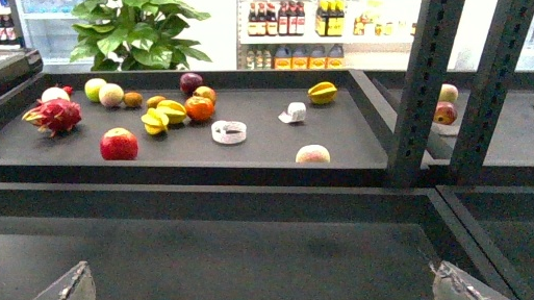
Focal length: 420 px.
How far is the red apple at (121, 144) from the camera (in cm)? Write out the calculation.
Physical size ~ 9.0 cm
Opposite edges: (100, 144), (137, 144)
Size in the image = 137 - 100 = 37 px
Distance = focal length * physical size / size in the image = 420 * 9.0 / 37 = 102.2 cm
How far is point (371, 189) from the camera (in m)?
0.80
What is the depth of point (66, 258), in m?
0.74
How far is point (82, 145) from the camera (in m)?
1.13
